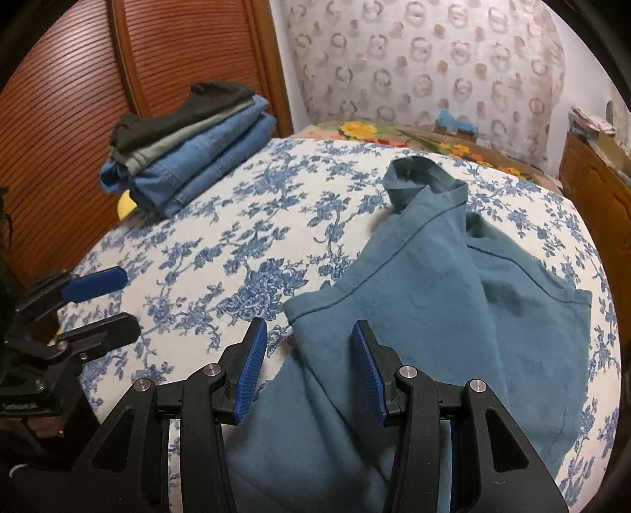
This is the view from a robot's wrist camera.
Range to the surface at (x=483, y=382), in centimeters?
approx. 6.3 centimeters

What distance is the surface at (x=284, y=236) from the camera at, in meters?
approx. 0.218 meters

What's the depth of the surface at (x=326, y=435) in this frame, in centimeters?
approx. 9.7 centimeters

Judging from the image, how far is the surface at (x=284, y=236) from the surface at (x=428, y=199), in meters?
approx. 0.127 meters

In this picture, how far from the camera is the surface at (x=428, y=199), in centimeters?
approx. 15.2 centimeters

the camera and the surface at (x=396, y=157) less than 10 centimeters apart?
nope

